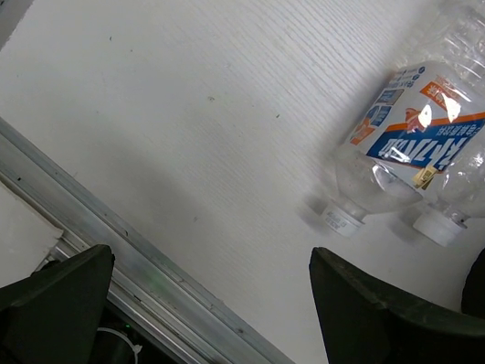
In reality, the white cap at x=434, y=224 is 0.020 m wide.
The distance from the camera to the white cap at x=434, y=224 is 0.277 m.
